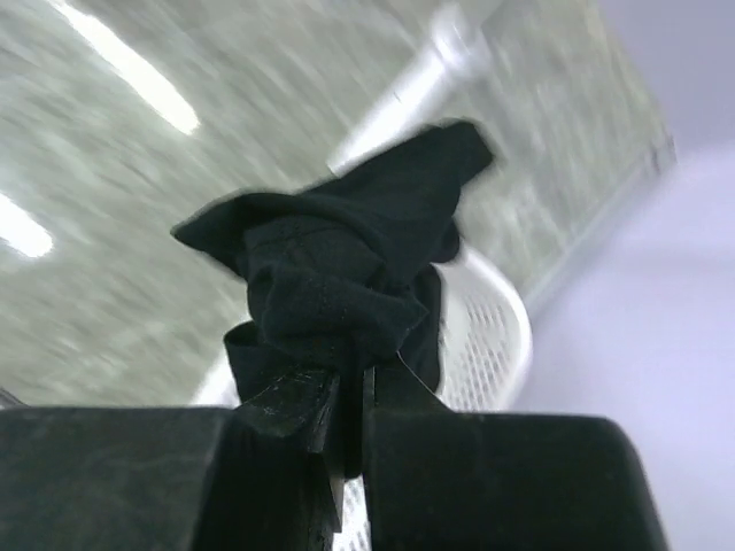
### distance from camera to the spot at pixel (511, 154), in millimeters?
Roughly 503 millimeters from the viewpoint.

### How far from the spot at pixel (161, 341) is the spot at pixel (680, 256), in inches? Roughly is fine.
Best guess: 21 inches.

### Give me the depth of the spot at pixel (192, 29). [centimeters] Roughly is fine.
39 centimeters or so.

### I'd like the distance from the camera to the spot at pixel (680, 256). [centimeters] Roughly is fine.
The spot at pixel (680, 256) sits about 47 centimeters away.

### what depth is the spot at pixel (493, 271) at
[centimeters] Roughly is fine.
40 centimeters or so.

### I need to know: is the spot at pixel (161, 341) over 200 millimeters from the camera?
yes

